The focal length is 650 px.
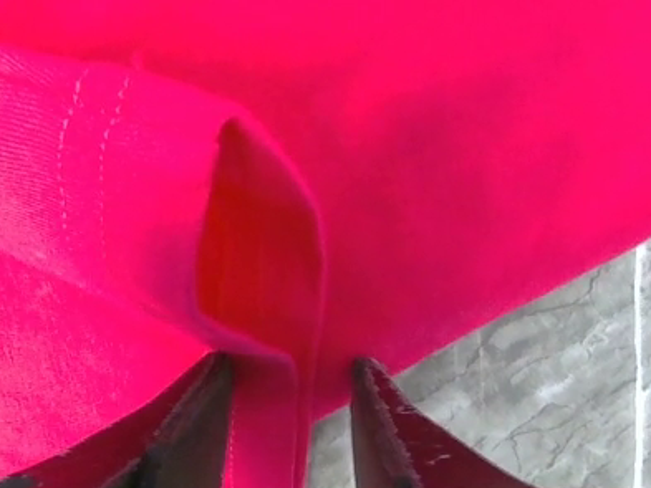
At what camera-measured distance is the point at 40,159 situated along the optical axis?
112mm

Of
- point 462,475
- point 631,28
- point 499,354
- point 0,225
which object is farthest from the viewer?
point 499,354

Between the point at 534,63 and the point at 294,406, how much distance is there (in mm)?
94

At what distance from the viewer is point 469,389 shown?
0.165m

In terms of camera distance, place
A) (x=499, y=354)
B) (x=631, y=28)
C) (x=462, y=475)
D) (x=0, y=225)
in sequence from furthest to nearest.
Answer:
(x=499, y=354) → (x=631, y=28) → (x=0, y=225) → (x=462, y=475)

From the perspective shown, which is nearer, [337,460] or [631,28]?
[631,28]

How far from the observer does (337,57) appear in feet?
0.443

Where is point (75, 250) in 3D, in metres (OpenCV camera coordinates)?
(-0.047, 0.001, 0.120)

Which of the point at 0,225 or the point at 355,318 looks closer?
the point at 0,225

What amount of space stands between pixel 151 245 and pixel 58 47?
1.70 inches

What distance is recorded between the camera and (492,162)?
14.4cm

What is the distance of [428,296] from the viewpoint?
15.1cm

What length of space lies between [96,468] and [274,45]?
8.8 cm

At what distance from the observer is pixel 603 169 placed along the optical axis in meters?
0.147

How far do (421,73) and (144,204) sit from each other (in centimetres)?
6.3

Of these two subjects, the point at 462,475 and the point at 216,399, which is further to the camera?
the point at 216,399

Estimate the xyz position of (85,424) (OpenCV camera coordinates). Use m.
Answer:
(-0.058, 0.043, 0.152)

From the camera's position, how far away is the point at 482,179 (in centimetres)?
14.5

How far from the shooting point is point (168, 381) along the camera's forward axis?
0.151 metres

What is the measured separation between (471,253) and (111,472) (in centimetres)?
9.6

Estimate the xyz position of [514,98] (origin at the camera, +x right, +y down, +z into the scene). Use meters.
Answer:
(0.040, -0.031, 0.142)

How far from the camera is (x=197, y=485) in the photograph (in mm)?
100

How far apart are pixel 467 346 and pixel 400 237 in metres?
0.037
